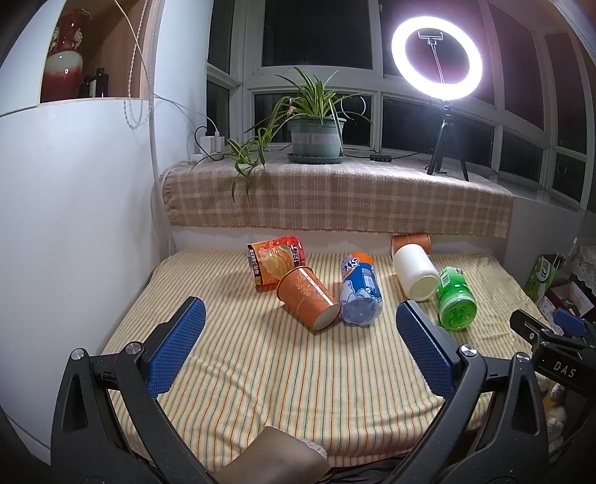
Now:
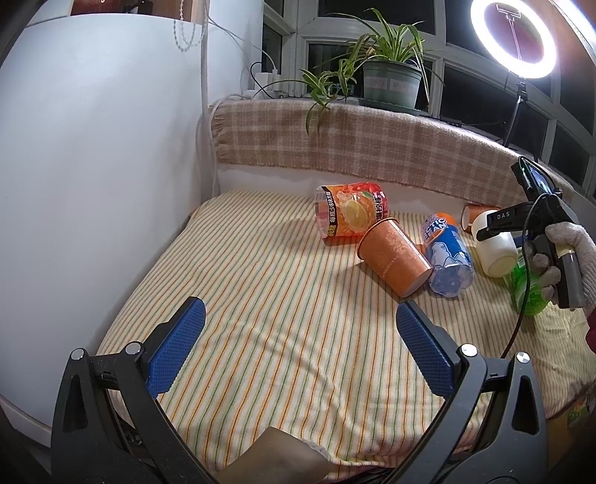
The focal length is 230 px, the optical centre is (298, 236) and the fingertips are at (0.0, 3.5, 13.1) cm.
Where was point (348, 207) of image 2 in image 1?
[269, 260]
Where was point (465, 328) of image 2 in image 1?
[379, 349]
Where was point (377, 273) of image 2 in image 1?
[294, 312]
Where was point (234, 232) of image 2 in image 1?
[186, 286]
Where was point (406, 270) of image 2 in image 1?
[312, 309]
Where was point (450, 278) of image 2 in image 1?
[358, 310]
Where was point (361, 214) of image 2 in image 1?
[280, 265]
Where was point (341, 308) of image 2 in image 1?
[265, 341]
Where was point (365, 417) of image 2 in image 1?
[280, 421]
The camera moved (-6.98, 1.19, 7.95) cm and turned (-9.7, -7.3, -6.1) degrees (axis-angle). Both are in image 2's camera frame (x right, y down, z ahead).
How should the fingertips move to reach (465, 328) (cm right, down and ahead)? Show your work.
Match in image 1: (379, 349)
Lens distortion: too large to triangulate
Depth ≈ 21.0 cm
Right of the camera ≈ 20.6 cm
Down from the camera ≈ 11.4 cm
From the fingertips = (right, down, depth) - fingertips = (20.6, 11.4, 21.0) - (0.0, 3.5, 13.1) = (20.6, 7.9, 7.9) cm
Would the fingertips close on that exact spot? no
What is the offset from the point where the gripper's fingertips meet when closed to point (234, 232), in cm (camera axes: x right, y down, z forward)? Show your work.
Match in image 1: (186, 286)
Lens distortion: too large to triangulate
Depth ≈ 35.7 cm
Right of the camera ≈ -10.1 cm
Down from the camera ≈ -0.5 cm
From the fingertips = (right, down, depth) - fingertips = (-10.1, -0.5, 35.7) - (0.0, 3.5, 13.1) = (-10.1, -4.0, 22.6) cm
Would the fingertips close on that exact spot? no
